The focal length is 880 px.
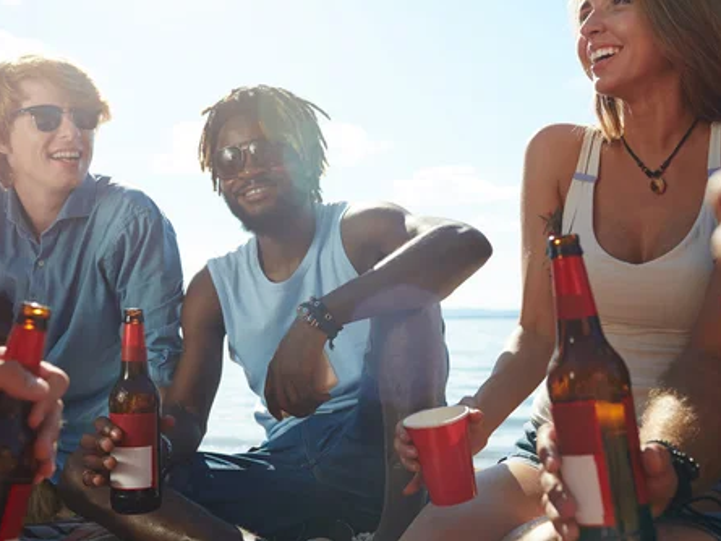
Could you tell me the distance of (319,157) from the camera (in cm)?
412

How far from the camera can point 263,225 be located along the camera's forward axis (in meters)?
3.75

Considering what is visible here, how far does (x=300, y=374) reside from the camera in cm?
283

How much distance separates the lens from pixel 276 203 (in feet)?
12.1

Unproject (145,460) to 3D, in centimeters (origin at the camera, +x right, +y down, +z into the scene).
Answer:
(-63, 55, 257)

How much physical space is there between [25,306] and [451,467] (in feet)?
3.32

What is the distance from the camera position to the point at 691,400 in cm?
198

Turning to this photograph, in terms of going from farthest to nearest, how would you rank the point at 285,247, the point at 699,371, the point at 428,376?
the point at 285,247 → the point at 428,376 → the point at 699,371

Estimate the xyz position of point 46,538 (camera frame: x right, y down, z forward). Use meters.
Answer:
(-1.16, 0.99, 3.28)

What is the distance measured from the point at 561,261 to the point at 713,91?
122 centimetres

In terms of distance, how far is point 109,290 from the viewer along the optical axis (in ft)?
12.4

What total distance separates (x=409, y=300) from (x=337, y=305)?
1.04ft

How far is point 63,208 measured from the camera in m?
3.81

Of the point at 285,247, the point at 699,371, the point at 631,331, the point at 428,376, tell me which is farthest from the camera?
the point at 285,247

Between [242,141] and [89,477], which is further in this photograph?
[242,141]

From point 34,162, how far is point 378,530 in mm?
2332

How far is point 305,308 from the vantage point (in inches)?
114

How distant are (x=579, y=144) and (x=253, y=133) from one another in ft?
4.99

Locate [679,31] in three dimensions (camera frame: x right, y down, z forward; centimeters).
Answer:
(93, -70, 257)

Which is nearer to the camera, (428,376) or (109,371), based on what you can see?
(428,376)

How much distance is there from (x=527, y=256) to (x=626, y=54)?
0.67 metres

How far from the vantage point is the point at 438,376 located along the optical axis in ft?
10.4
